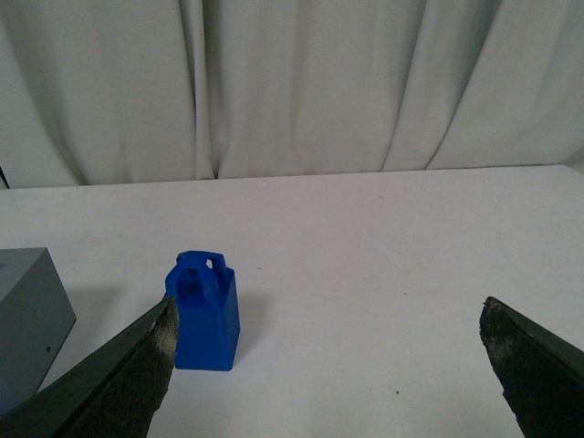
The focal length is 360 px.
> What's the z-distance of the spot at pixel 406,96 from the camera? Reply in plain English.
The distance from the camera to the spot at pixel 406,96 is 53.9 centimeters.
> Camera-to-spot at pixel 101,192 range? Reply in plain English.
The spot at pixel 101,192 appears at a camera distance of 57.0 centimeters.
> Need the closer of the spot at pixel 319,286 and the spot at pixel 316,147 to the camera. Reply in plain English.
Between the spot at pixel 319,286 and the spot at pixel 316,147, the one more in the foreground is the spot at pixel 319,286.
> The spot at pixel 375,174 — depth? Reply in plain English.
The spot at pixel 375,174 lies at roughly 63.2 centimeters from the camera.
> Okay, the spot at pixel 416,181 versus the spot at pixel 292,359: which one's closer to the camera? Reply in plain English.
Of the spot at pixel 416,181 and the spot at pixel 292,359, the shallower in depth is the spot at pixel 292,359.
